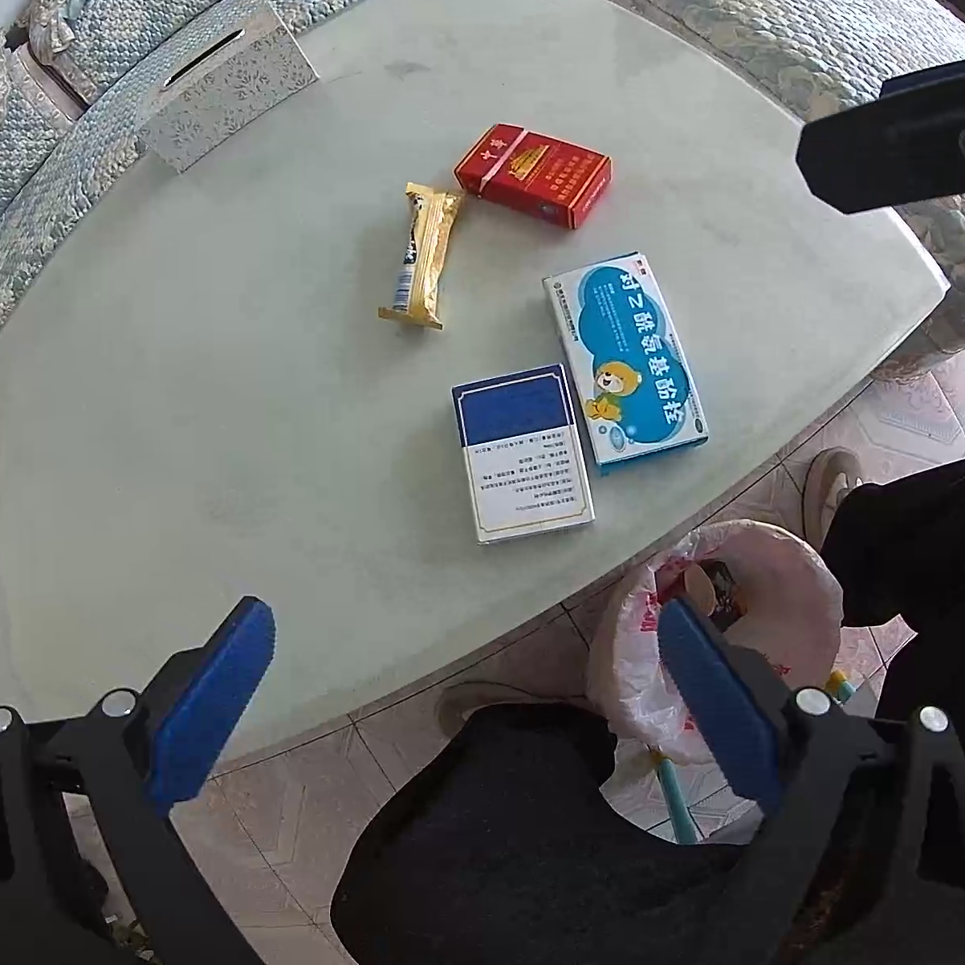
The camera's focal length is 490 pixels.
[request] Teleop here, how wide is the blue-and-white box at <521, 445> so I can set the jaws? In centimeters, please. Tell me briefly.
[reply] Edge to edge, the blue-and-white box at <521, 445> spans 5.9 cm.
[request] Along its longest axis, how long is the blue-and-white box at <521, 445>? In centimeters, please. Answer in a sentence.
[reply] The maximum extent of the blue-and-white box at <521, 445> is roughly 8.3 cm.
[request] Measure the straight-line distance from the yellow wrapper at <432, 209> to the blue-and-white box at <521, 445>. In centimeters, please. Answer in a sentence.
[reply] A string stretched from the yellow wrapper at <432, 209> to the blue-and-white box at <521, 445> would measure 16.2 cm.
